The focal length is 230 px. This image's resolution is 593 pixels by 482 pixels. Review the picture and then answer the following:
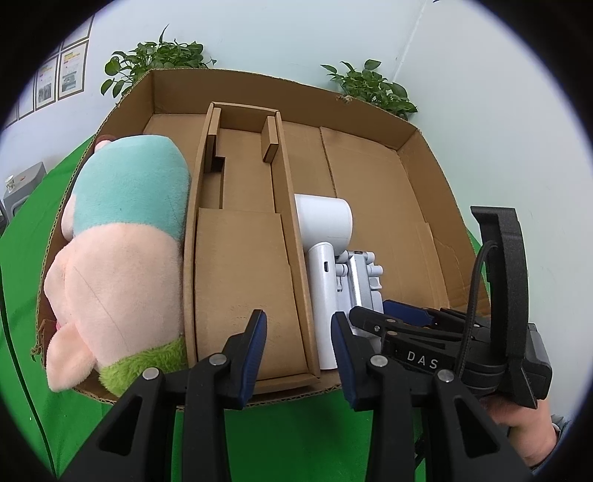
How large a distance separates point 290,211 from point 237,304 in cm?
8.2

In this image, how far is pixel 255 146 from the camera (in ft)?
0.753

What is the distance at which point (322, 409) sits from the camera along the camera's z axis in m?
0.172

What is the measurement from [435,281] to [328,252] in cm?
20.3

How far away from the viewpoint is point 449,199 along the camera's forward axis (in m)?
0.289

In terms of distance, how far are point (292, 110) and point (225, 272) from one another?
277 mm

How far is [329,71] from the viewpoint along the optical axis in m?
0.834

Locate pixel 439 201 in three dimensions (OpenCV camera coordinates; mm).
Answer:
(226, -86, 308)

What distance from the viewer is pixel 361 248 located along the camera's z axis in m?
0.263

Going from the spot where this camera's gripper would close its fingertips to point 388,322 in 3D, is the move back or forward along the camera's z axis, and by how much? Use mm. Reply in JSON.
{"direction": "forward", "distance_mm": 21}

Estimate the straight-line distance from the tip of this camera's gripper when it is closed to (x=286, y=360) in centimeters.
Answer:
3.4

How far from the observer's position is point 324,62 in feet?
2.614

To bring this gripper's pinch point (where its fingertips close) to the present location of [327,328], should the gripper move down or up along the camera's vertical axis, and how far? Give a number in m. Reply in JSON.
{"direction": "down", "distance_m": 0.025}

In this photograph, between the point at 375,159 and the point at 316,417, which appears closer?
the point at 316,417

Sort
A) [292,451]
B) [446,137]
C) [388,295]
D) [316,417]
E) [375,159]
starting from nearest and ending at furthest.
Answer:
[292,451] < [316,417] < [388,295] < [375,159] < [446,137]

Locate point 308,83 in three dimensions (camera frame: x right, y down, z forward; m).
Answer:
(0.052, -0.837, 0.879)

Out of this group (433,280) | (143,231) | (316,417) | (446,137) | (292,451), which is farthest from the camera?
(446,137)

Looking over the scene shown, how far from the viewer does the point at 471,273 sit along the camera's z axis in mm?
253

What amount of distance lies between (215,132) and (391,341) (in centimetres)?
22.3

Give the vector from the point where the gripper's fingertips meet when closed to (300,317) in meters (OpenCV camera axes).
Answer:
(0.002, 0.008, 0.023)

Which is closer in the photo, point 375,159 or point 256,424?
point 256,424

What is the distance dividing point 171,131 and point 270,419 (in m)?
0.346

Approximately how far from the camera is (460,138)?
579 millimetres

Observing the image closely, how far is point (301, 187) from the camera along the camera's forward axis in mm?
271

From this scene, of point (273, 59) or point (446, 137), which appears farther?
point (273, 59)

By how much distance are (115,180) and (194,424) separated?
0.134 meters

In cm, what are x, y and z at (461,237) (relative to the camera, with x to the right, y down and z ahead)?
(24.0, -2.6, 27.0)
